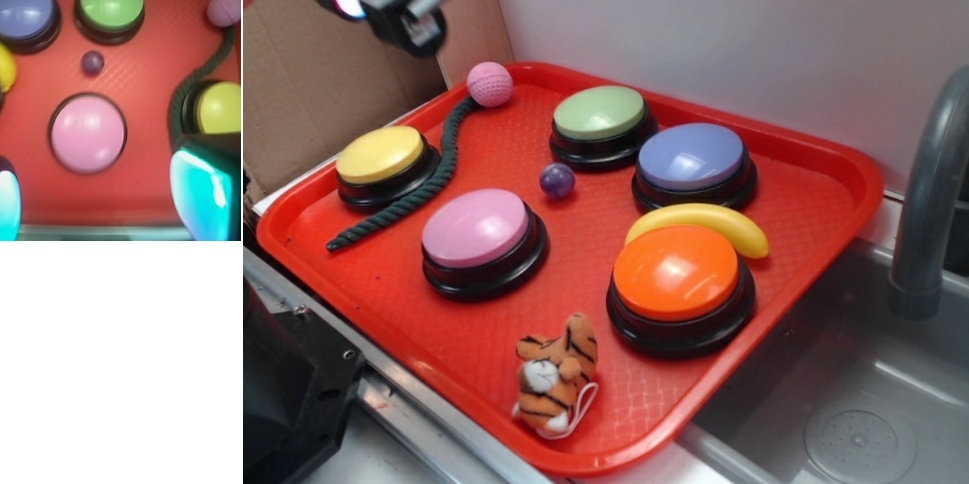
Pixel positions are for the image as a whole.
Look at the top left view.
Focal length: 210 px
Quick one: is the small glossy dark purple ball at x=93, y=62 under 6 cm wide? Return a boolean.
True

Next, the distance between the small glossy dark purple ball at x=93, y=62 and the purple button at x=21, y=7. A rough figure will do.
Roughly 10 cm in a straight line.

